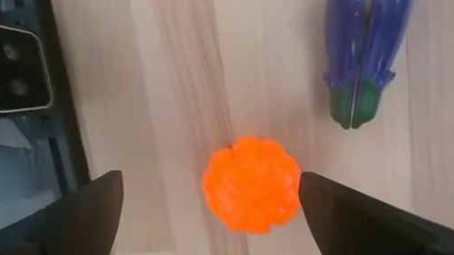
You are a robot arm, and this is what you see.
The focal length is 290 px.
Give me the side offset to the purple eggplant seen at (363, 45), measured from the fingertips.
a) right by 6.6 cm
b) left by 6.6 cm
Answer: a) right by 6.6 cm
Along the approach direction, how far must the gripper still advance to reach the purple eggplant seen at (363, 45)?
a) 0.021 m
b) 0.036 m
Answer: b) 0.036 m
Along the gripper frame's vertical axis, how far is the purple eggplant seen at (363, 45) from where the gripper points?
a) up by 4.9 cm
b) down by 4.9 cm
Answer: a) up by 4.9 cm
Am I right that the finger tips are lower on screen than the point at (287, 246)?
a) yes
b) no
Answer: b) no
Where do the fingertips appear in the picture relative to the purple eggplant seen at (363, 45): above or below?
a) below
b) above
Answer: a) below
